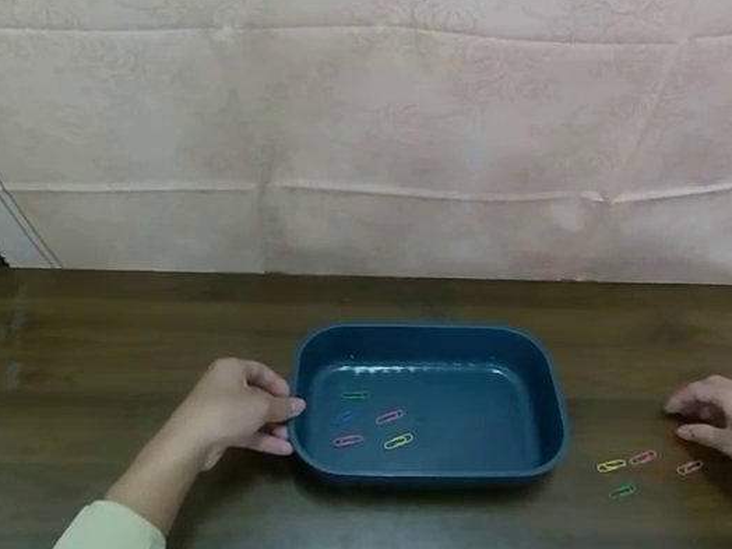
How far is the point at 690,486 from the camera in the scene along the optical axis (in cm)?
62.7

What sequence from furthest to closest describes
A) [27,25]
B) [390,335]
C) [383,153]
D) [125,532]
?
1. [390,335]
2. [383,153]
3. [27,25]
4. [125,532]

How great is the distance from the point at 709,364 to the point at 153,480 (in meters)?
0.57

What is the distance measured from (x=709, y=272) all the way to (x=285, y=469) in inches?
21.04

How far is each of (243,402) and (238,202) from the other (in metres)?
0.24

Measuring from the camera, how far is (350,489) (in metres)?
0.62

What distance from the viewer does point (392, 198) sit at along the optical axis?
65.4 centimetres

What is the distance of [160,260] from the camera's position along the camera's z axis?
75.9 centimetres

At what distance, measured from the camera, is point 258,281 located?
0.79m

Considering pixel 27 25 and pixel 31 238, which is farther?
pixel 31 238

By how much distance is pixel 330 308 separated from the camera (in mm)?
767

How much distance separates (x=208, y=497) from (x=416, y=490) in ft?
0.60

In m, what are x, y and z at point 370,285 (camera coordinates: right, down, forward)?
(0.006, 0.013, 0.791)

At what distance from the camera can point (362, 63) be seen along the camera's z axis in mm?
522

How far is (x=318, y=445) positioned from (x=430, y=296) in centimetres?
24.0

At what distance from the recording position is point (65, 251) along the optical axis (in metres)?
0.74

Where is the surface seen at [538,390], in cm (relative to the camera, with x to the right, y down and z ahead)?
(16.4, 12.1, 63.5)

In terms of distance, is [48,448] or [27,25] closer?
[27,25]

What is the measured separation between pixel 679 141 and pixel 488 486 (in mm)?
389

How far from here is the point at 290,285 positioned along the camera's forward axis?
79.0 centimetres

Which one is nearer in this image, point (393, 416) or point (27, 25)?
point (27, 25)

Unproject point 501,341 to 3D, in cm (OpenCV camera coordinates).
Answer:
(13.4, 7.3, 65.9)

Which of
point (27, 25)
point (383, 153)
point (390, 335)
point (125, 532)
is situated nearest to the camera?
point (125, 532)
